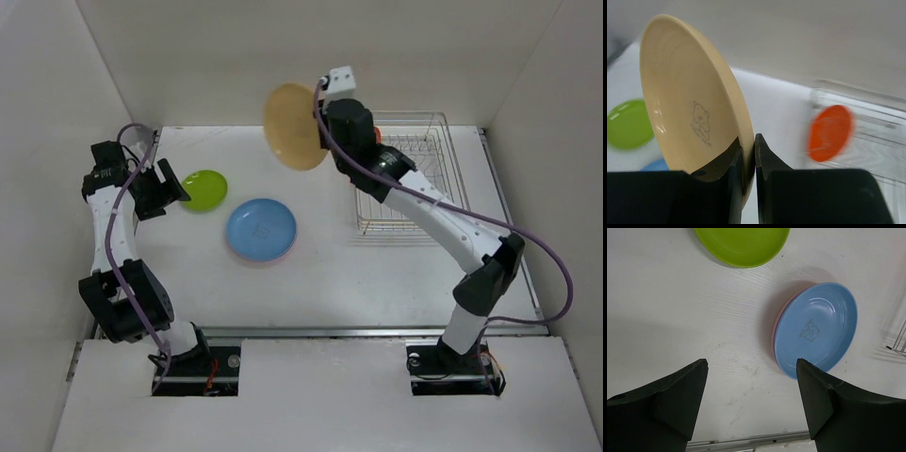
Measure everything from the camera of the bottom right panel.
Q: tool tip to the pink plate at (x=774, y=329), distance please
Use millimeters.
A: 174
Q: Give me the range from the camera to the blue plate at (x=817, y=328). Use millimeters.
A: 372
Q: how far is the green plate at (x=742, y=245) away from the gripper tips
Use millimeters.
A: 201
